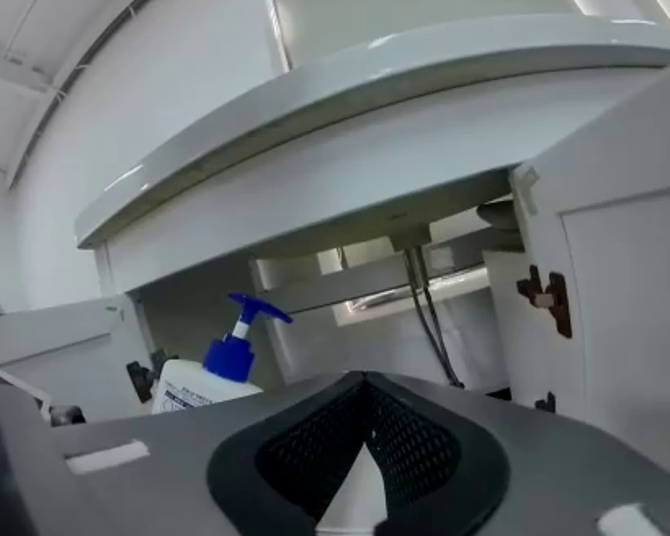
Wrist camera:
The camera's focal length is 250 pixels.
(1) Quick one: depth of the bottle at column 206, row 384? [centimeters]
Solution: 13.3cm
(2) Any idea how far the spot at column 273, row 85 is from the bottle at column 206, row 384? [centimeters]
Solution: 24.0cm
(3) Distance of the spot at column 561, row 90 relative to the spot at column 579, row 141? [centimeters]
Solution: 14.4cm
(4) does the spot at column 375, row 376 sit closer to the lens than the spot at column 342, row 77 does
(yes/no)
Solution: yes
(5) Estimate how far from the lens the spot at column 244, row 368 is. [centimeters]
Solution: 14.9cm
(6) Estimate the distance that separates the spot at column 244, row 368 and the spot at column 544, row 293. [centimeters]
Solution: 26.2cm
